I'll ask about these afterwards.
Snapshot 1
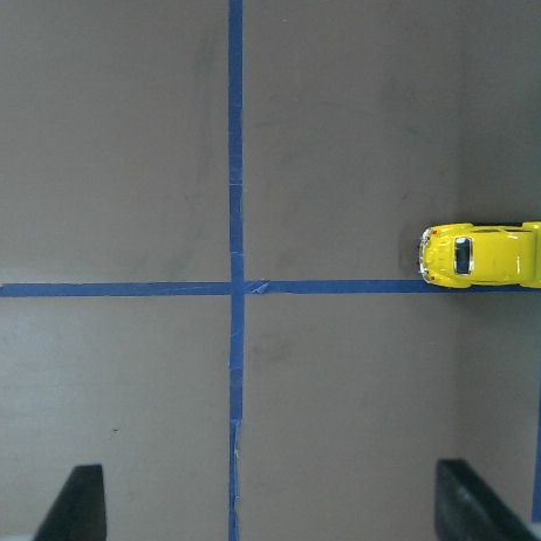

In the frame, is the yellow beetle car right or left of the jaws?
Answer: Right.
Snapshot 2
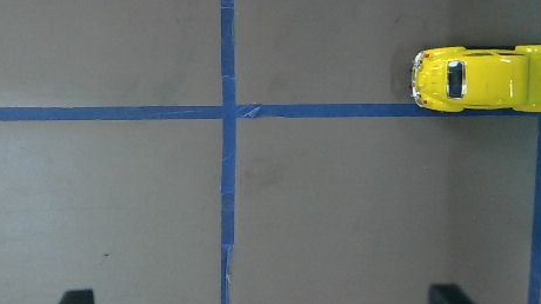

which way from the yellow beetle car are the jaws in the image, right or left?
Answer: Left.
